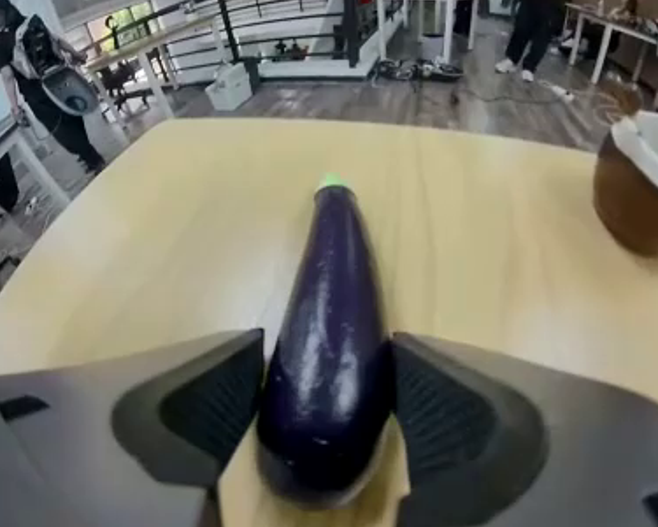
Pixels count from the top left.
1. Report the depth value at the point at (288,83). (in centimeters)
222.3 centimeters or so.
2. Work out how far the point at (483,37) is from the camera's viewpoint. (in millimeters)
Its depth is about 2907 millimeters.
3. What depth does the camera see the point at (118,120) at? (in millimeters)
Its depth is about 2421 millimeters.
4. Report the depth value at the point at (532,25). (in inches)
About 60.9 inches from the camera.
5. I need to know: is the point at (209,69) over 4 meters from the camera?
No.
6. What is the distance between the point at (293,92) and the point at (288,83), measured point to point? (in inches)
Approximately 10.8 inches.
